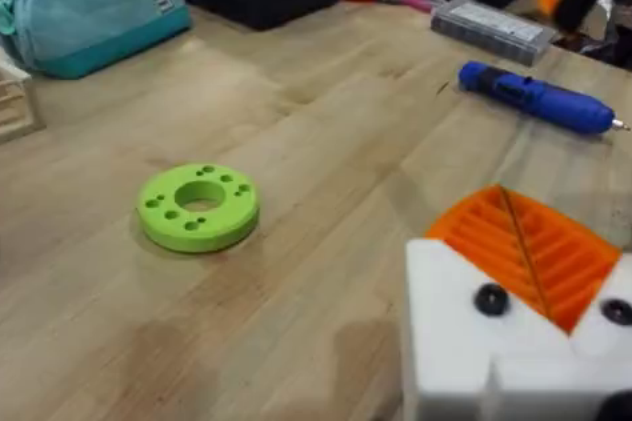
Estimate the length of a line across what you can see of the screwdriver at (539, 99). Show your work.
Physical size ≈ 4.5 cm
Opposite edges: (534, 116), (545, 82)
Size in the image = √((545 - 534)² + (116 - 82)²) = 36 px
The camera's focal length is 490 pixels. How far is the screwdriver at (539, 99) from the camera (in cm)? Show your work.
Distance = focal length · physical size / size in the image = 490 · 4.5 / 36 = 61.2 cm
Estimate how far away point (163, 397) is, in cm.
27.3
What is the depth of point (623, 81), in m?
0.806
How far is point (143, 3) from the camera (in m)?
0.581
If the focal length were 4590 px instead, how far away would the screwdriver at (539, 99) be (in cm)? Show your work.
Distance = focal length · physical size / size in the image = 4590 · 4.5 / 36 = 573.8 cm
